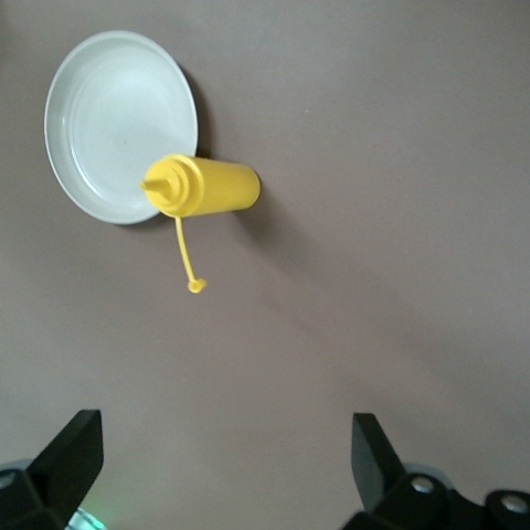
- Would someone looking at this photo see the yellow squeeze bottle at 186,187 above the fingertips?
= yes
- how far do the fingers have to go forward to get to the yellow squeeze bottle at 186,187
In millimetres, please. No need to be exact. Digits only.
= 156
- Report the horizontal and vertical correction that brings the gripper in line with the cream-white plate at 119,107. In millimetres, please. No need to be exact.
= 141 to the left, then 200 up
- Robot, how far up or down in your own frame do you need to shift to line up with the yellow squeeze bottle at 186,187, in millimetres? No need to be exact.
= 100 up
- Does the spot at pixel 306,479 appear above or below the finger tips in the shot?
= below
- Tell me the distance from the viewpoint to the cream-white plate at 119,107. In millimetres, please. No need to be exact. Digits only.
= 473
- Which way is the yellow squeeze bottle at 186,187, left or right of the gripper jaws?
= left
